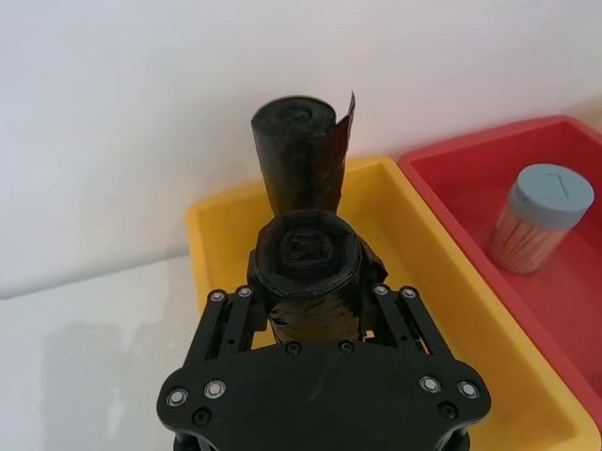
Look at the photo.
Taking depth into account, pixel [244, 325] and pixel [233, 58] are 19.4 centimeters apart.
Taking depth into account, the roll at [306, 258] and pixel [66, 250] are 28.2 centimeters apart.
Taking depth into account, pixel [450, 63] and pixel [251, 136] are 17.4 centimeters apart.
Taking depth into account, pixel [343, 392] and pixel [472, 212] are 32.4 centimeters apart.
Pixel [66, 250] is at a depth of 33.8 centimeters.
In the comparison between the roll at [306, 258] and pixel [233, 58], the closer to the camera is the roll at [306, 258].
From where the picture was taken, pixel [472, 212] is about 37.4 centimeters away.
